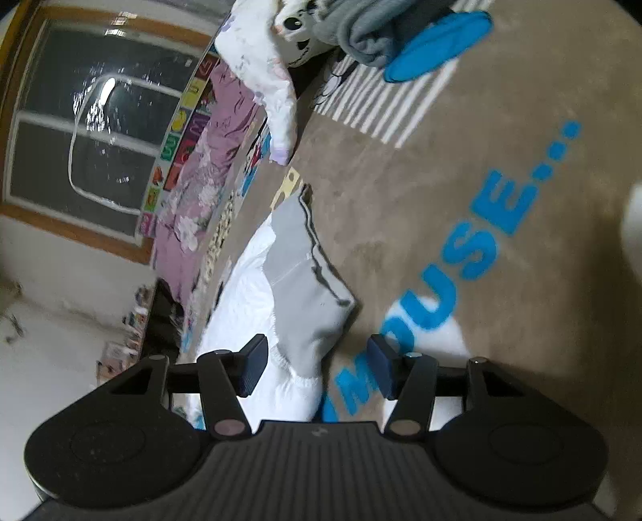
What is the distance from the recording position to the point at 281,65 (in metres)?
0.338

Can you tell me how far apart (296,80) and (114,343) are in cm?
230.4

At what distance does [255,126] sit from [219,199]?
36.9 centimetres

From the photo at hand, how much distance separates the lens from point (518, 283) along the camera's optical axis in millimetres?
91

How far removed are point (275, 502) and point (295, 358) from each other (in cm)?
15.6

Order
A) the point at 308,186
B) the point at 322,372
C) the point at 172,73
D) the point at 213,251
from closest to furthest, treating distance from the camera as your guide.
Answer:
the point at 322,372, the point at 308,186, the point at 213,251, the point at 172,73

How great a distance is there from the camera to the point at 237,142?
3.945 feet

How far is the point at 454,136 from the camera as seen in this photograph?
0.138 metres

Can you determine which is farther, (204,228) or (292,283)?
(204,228)

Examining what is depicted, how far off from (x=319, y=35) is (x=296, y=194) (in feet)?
0.592

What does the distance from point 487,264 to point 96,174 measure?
6.635 ft

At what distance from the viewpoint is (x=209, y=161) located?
1285 mm

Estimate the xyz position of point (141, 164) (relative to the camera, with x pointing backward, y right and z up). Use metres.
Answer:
(-1.482, -1.047, 0.634)

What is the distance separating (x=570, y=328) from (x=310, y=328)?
0.151 m

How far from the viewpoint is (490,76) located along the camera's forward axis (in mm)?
118

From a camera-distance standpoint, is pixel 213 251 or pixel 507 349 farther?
pixel 213 251

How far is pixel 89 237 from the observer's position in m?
1.610

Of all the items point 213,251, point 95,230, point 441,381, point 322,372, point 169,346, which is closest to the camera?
point 441,381

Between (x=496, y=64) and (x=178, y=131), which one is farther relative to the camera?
(x=178, y=131)

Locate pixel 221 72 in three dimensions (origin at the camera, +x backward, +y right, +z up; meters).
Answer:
(-1.210, -0.482, 1.005)

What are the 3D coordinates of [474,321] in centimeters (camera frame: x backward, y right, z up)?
(-10.5, 6.2, -2.0)

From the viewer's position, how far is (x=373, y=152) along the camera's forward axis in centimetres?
21.1

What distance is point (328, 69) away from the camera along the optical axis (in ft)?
1.336
